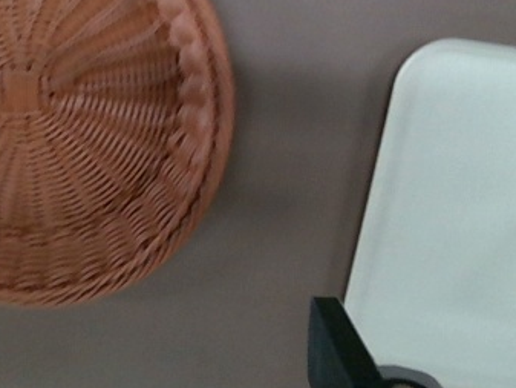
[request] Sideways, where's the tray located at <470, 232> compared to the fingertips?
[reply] 21.7 cm right
